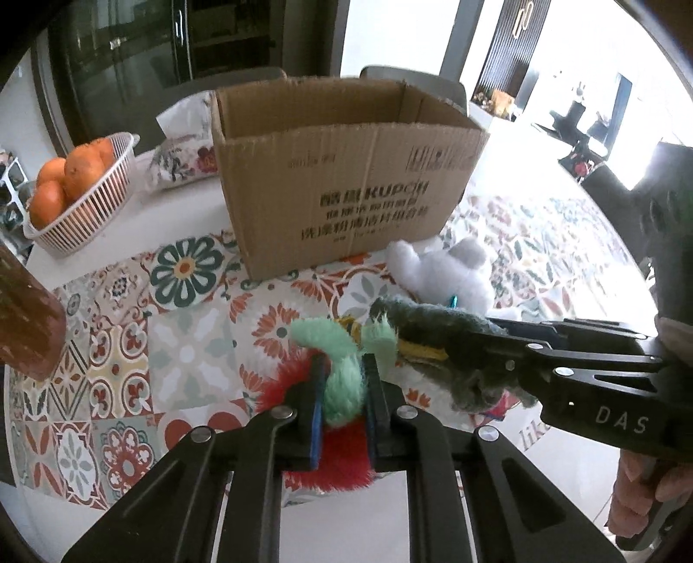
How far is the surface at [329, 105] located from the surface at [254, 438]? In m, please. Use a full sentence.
The surface at [254, 438] lies at a distance from the surface at [329, 105] of about 0.315 meters.
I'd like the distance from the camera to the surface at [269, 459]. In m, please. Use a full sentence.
Looking through the camera, the surface at [269, 459] is about 0.058 meters away.
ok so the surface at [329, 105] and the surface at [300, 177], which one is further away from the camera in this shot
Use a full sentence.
Of the surface at [329, 105] and the surface at [300, 177], the one sitting further away is the surface at [329, 105].
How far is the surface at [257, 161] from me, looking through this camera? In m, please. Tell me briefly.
The depth at the surface at [257, 161] is 0.141 meters.
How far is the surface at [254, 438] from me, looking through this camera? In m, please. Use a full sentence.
As far as I can tell, the surface at [254, 438] is 0.066 meters from the camera.
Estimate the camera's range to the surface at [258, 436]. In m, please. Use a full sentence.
The estimated depth of the surface at [258, 436] from the camera is 0.067 meters.
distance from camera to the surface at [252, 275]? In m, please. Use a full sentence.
From where the picture was taken, the surface at [252, 275] is about 0.238 meters away.
